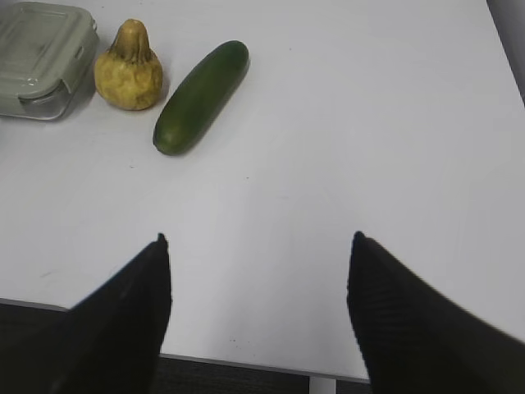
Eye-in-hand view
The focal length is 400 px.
### To line the hand up with the lunch box at (41, 58), how far left or right, and how far up or down?
8.1in left / 0.8in up

### Give the depth of the lunch box at (41, 58) relative to the camera.
~15.5in

